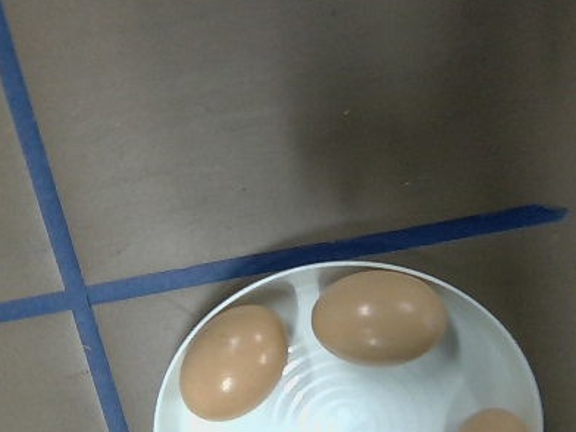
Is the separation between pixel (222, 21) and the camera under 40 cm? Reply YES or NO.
YES
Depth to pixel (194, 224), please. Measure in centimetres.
31.2 cm
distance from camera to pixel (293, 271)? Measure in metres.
0.294 m
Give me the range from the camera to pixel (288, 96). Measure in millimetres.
295 mm
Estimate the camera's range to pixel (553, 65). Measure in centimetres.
28.4 cm
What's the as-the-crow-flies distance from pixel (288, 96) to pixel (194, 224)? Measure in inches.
2.8 in
